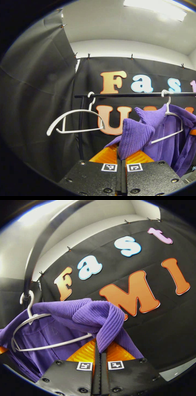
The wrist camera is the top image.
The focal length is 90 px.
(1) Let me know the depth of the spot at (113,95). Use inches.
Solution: 13.1 inches
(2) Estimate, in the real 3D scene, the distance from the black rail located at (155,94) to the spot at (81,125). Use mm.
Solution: 326 millimetres
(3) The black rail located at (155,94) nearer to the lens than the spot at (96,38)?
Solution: yes
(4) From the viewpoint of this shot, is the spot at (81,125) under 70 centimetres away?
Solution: yes
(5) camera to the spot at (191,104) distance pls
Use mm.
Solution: 501 millimetres
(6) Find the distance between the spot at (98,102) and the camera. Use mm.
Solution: 808 millimetres
